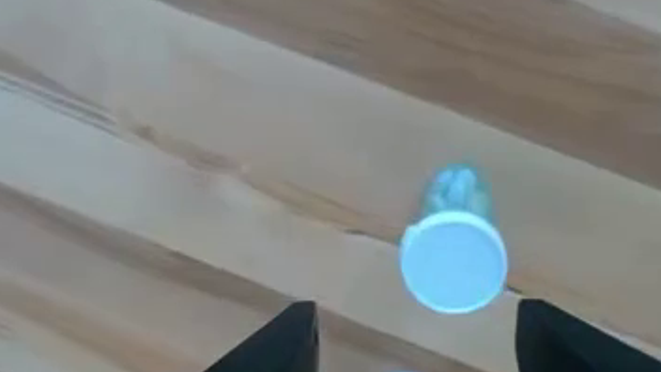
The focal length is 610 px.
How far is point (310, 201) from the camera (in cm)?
21.9
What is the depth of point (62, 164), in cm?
23.0
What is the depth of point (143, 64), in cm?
21.1
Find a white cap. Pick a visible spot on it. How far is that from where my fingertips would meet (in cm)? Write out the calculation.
Where the fingertips would meet: at (427, 323), depth ≈ 10.9 cm
White cap: at (451, 248), depth ≈ 15.0 cm
Forward = object depth - fingertip depth = 15.0 - 10.9 = 4.1 cm
Right of the fingertips ≈ 1.0 cm
Down from the fingertips ≈ -1.1 cm
Total distance = sqrt(forward^2 + right^2 + down^2) = sqrt(4.1^2 + 1.0^2 + (-1.1)^2) = 4.4 cm
